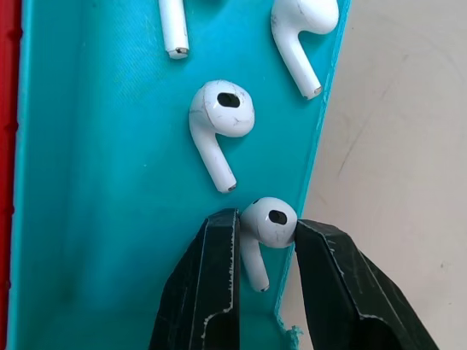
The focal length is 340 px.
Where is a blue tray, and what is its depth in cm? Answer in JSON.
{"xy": [115, 192], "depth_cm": 10.1}
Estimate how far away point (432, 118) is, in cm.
13.0
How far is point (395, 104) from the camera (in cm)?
12.4
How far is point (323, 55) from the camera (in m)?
0.106
